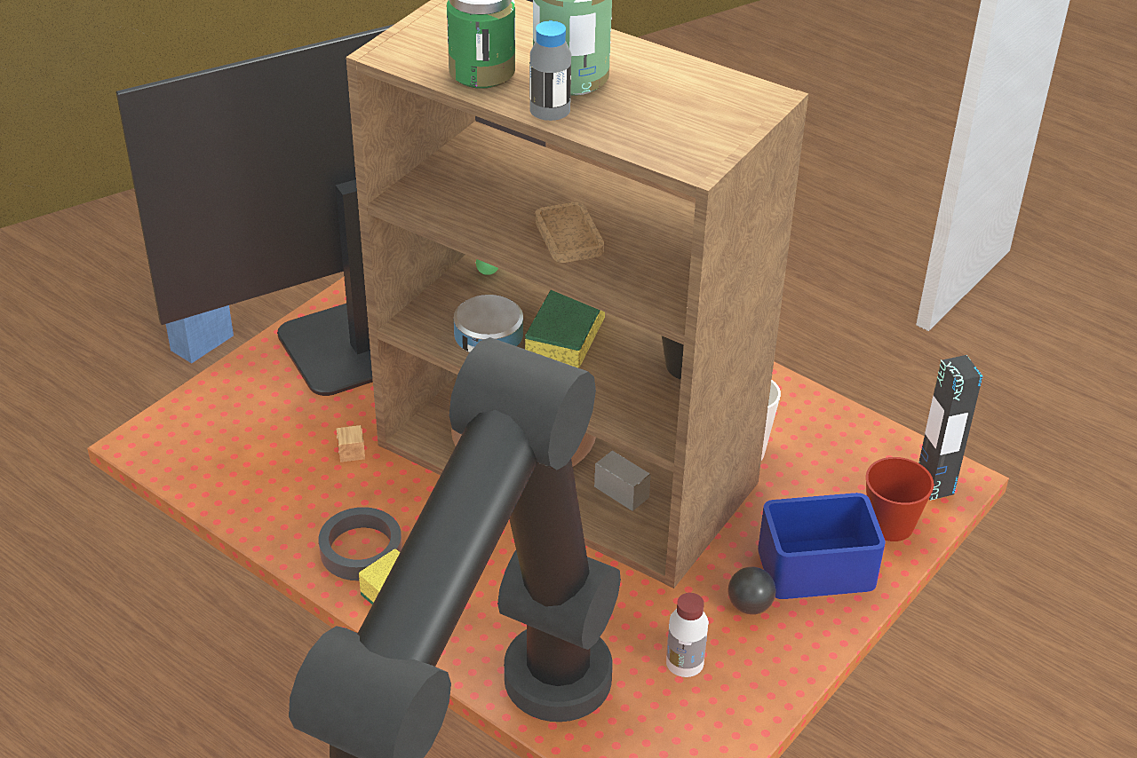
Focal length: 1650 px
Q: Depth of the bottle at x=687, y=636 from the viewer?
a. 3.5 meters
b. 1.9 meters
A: b
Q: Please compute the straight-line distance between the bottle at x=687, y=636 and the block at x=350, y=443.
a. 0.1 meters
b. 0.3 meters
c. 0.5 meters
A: c
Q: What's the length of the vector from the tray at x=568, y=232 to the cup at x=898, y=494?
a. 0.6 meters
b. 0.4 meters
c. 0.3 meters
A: a
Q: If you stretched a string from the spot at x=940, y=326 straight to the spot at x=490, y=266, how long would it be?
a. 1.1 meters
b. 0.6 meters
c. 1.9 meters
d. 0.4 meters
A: c
